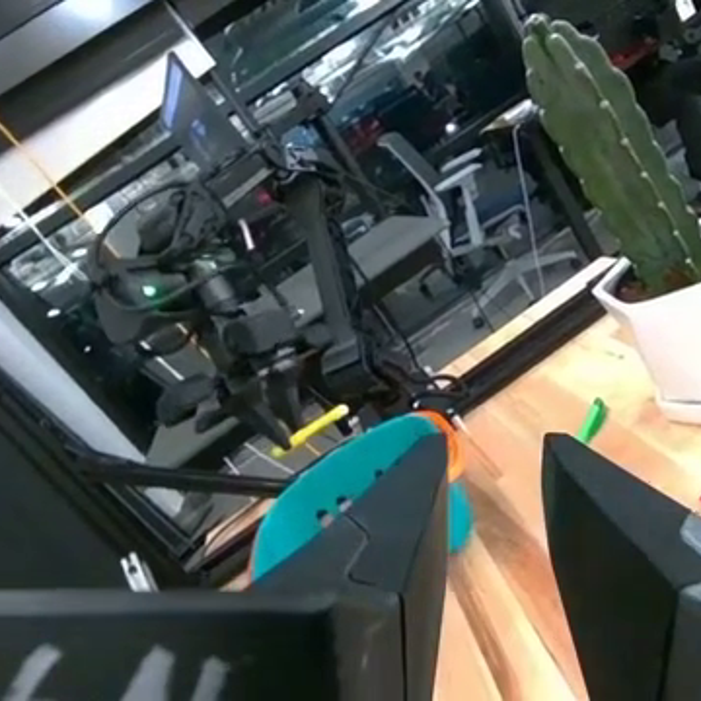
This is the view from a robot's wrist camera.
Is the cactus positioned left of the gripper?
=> no
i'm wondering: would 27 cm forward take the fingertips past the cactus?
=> no
